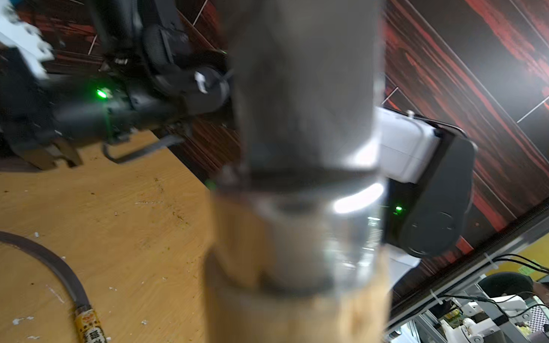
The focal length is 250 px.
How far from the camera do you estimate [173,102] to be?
25.9 cm

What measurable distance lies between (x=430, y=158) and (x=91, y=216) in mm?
487

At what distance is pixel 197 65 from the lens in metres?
0.25

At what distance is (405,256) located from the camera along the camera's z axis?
255 mm

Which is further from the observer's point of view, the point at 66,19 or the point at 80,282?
the point at 66,19

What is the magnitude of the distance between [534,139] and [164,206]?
78.8 cm

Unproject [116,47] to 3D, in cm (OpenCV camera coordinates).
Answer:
(-14.1, -10.3, 24.0)

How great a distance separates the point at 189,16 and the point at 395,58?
1.604 feet

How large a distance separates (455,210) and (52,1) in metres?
0.74

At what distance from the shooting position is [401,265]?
268 millimetres

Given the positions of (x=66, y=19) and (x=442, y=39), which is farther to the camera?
(x=66, y=19)

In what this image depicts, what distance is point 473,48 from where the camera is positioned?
0.50 meters

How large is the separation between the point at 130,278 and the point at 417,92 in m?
0.64

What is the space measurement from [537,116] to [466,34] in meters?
0.21

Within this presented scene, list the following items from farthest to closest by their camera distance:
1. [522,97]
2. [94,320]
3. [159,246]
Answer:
[522,97], [159,246], [94,320]

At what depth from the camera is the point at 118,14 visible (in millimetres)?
232

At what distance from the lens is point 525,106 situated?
0.50m

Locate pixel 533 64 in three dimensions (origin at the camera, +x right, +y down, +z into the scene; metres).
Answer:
(0.503, -0.194, 0.484)

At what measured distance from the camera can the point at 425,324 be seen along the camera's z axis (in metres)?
0.97

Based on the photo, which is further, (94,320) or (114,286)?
(114,286)

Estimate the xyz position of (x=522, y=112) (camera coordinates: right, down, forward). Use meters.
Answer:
(0.508, -0.114, 0.503)

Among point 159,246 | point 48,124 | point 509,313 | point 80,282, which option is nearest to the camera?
point 48,124

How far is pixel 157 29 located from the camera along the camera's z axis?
0.24 m
